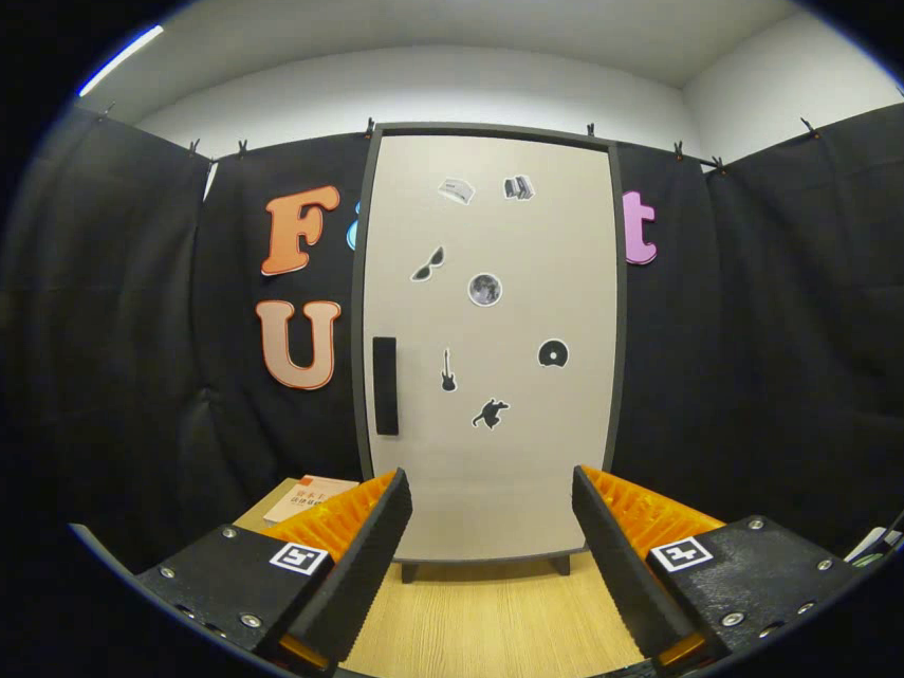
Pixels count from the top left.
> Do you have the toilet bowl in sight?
No.
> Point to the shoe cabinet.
x=489, y=348
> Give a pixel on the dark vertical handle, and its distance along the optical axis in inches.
x=385, y=385, 16.6 inches
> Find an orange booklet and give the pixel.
x=309, y=496
